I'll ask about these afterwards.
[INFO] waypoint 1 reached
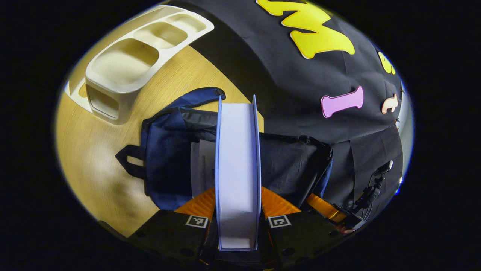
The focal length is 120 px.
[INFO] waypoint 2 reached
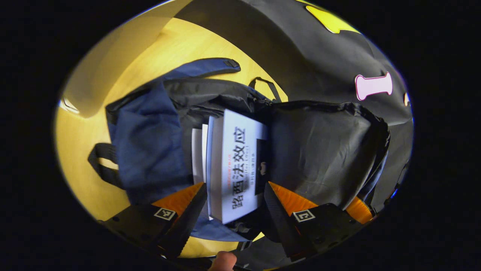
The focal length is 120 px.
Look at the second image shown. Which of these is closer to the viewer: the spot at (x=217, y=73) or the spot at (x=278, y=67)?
The spot at (x=217, y=73) is closer to the camera.
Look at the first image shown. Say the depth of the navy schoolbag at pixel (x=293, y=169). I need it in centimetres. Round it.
I'd say 22 cm.
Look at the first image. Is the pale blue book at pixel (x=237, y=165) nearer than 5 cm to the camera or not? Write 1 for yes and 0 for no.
0
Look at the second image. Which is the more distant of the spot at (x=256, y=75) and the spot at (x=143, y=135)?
The spot at (x=256, y=75) lies farther out.
